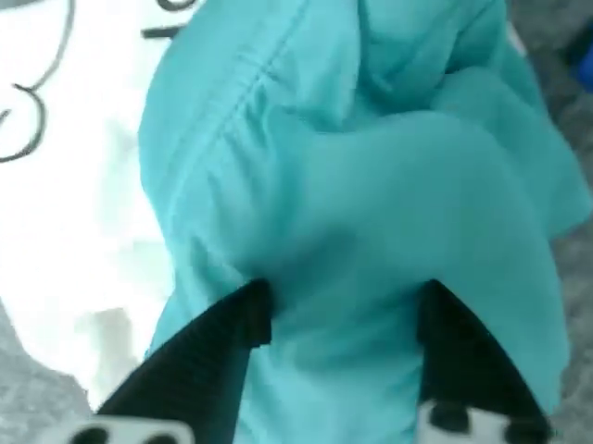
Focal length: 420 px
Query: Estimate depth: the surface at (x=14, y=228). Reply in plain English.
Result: The estimated depth of the surface at (x=14, y=228) from the camera is 14.6 centimeters.
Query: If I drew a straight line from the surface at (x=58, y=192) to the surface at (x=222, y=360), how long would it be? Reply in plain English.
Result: distance from the surface at (x=58, y=192) to the surface at (x=222, y=360) is roughly 8.8 centimeters
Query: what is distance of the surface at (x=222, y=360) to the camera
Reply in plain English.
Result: The picture puts the surface at (x=222, y=360) at a depth of 9.6 centimeters.
